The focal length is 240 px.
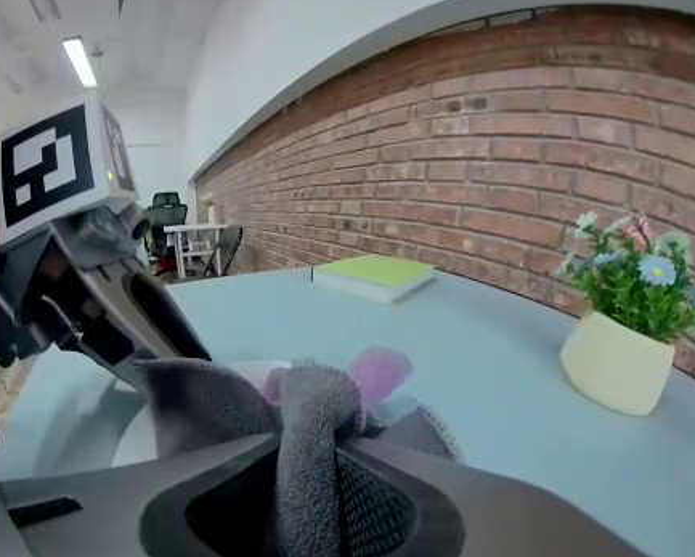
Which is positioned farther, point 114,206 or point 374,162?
point 374,162

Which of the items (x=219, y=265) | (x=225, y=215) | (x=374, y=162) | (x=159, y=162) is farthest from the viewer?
(x=159, y=162)

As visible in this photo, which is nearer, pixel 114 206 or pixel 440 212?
pixel 114 206

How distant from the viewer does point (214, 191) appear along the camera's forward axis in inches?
101.56

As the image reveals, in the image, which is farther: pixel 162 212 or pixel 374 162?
pixel 162 212

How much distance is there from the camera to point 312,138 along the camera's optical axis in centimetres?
106.2

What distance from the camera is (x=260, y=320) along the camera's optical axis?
281 mm

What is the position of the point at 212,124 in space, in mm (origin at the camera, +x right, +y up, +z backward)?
(-1170, 1476, -1882)

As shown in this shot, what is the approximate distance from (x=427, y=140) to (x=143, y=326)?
0.77 m

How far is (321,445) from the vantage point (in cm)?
7.7

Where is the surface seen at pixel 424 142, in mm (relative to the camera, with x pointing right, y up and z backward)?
(226, 391, -666)

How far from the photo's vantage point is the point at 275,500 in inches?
2.50

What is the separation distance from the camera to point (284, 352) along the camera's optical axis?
22.0 centimetres

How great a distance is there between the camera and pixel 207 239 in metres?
2.42

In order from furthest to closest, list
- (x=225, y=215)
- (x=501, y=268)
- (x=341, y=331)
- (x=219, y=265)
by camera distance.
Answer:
(x=225, y=215)
(x=219, y=265)
(x=501, y=268)
(x=341, y=331)

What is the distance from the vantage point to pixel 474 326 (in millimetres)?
323

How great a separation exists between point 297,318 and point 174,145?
4808 mm

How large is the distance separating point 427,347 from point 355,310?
0.380ft

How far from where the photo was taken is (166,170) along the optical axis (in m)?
3.35

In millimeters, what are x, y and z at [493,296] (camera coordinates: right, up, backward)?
(309, -29, -487)

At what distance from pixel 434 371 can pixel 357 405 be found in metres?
0.14

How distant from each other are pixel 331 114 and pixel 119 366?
1.13 meters

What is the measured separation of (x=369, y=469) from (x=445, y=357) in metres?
0.20
